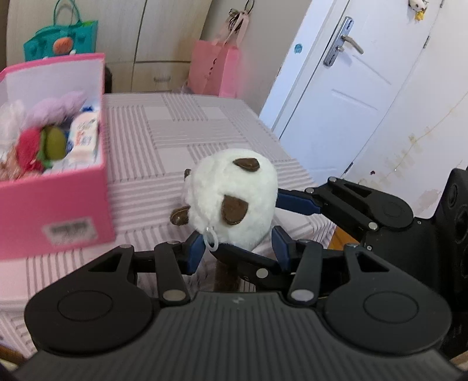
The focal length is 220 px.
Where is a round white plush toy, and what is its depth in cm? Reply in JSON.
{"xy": [234, 190], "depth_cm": 13.5}
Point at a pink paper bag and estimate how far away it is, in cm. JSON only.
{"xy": [216, 70], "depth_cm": 79.4}
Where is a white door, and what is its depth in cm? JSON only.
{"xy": [351, 88], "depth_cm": 82.1}
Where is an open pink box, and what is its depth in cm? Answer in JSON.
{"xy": [58, 199], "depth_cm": 11.7}
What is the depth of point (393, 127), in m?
1.119
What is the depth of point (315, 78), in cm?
71.1
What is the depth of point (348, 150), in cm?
124.6
